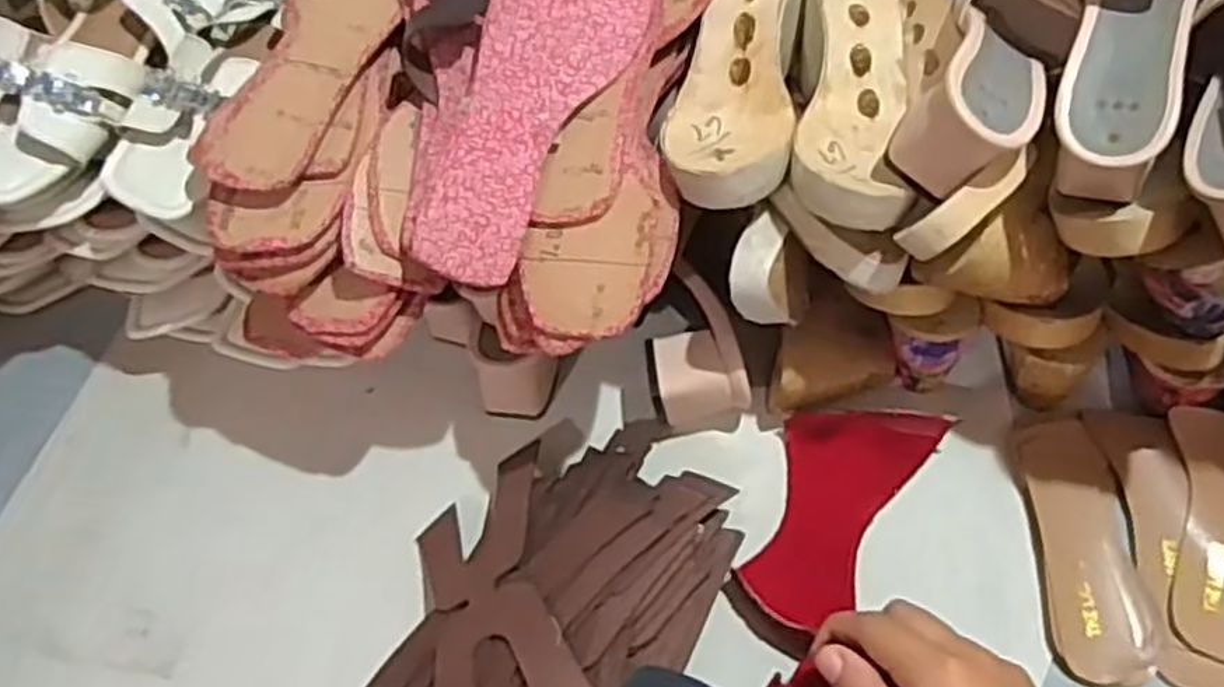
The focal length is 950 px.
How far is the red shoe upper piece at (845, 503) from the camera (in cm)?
61.0
